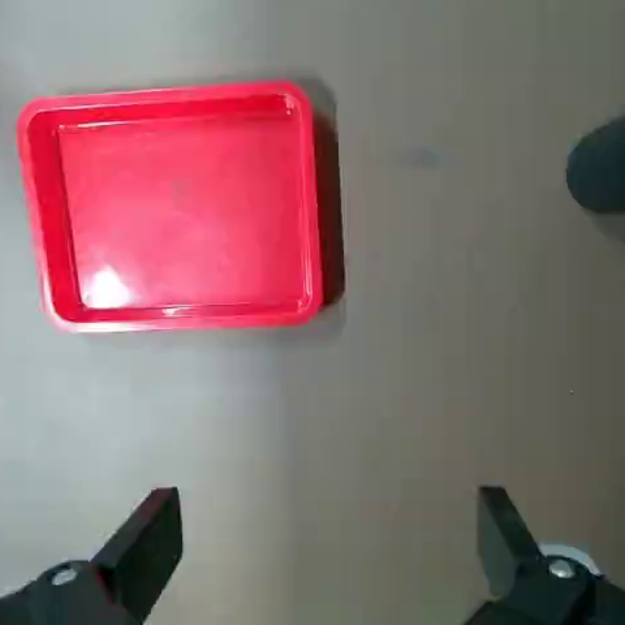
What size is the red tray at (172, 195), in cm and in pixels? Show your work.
Physical size ~ 32.6 cm
Edge pixels: (31, 216), (315, 201)
Size in pixels = sqrt((315 - 31)**2 + (216 - 201)**2) = 284 px
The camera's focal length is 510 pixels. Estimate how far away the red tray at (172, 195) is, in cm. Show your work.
Distance from the camera = focal length * physical size / size in pixels = 510 * 32.6 / 284 = 58.5 cm
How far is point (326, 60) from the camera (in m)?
0.552
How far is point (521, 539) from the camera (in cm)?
10.9
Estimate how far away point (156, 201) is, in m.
0.588
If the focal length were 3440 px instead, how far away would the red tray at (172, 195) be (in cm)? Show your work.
Distance from the camera = focal length * physical size / size in pixels = 3440 * 32.6 / 284 = 394.9 cm
